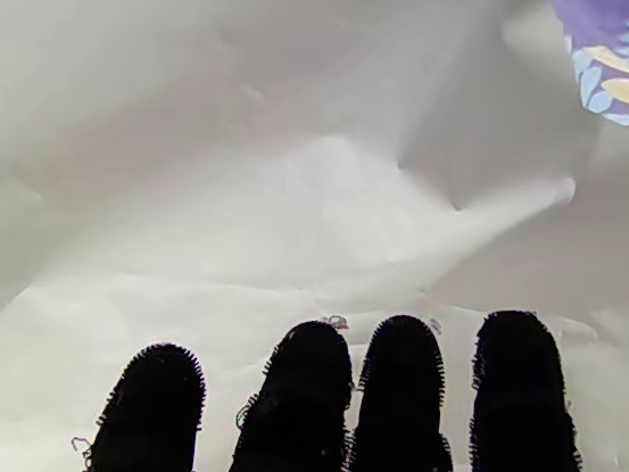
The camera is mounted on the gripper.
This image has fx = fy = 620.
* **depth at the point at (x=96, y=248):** 64.7 cm.
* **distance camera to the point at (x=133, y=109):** 61.4 cm.
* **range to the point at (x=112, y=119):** 61.4 cm.
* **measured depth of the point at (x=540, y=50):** 76.4 cm.
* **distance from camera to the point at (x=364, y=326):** 83.7 cm.
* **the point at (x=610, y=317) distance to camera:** 88.4 cm.
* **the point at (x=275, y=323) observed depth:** 78.5 cm.
